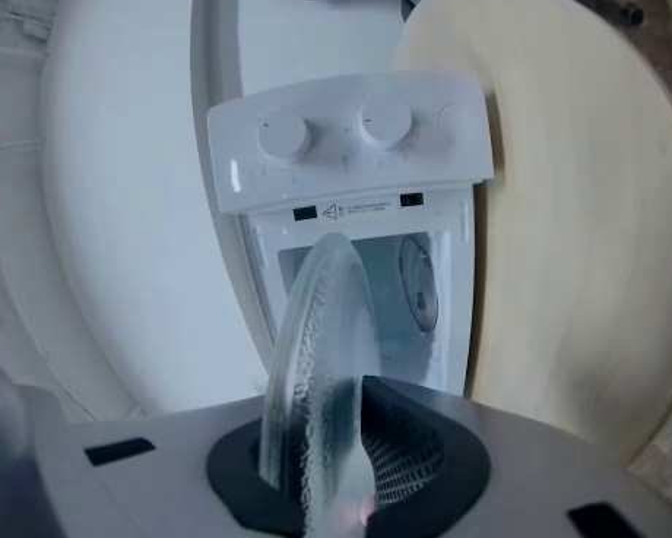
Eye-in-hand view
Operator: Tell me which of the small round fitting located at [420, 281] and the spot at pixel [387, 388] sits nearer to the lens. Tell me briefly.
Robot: The spot at pixel [387, 388], it seems.
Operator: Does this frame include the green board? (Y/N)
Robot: N
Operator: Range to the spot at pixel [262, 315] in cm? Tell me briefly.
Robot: Looks like 24.4 cm.
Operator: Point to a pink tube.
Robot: I don't see any pink tube in this image.
